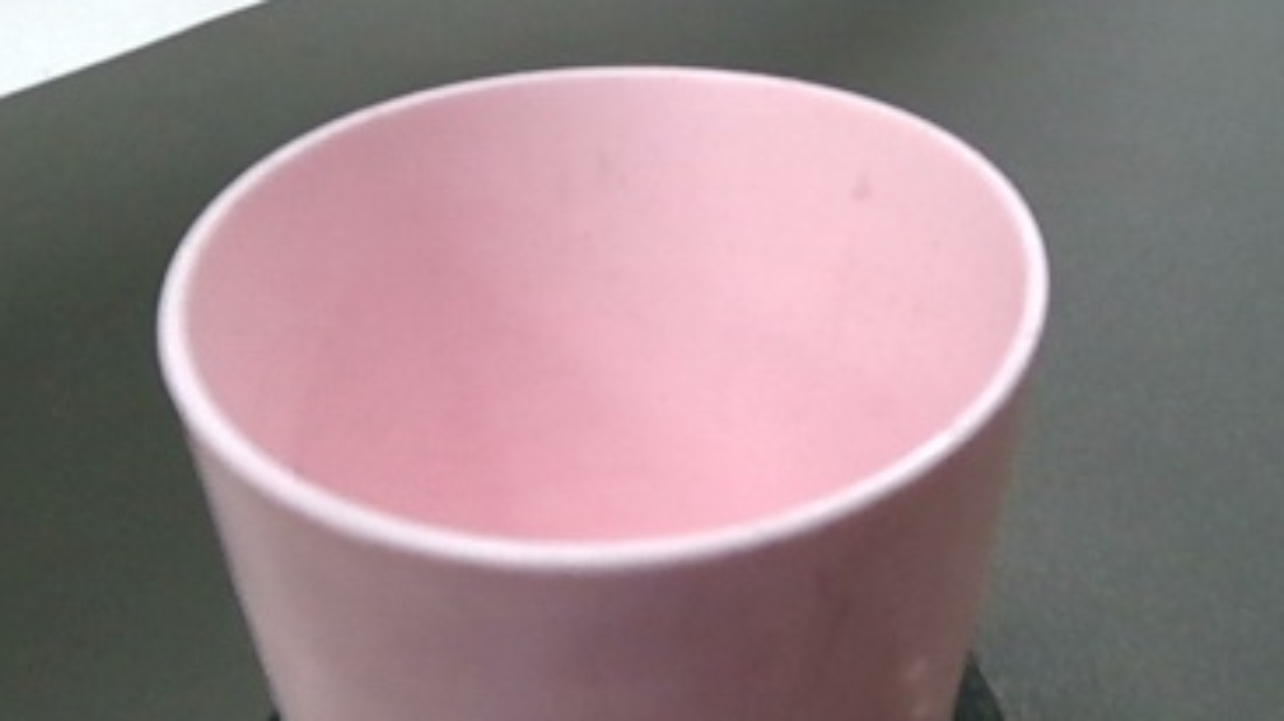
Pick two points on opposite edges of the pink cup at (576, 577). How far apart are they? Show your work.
Physical size ≈ 5.4 cm
Edge pixels: (236, 577), (984, 577)
Size in pixels = 984 − 236 = 748 px
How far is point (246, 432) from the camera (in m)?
0.107
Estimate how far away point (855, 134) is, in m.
0.134
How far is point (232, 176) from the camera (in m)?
0.327
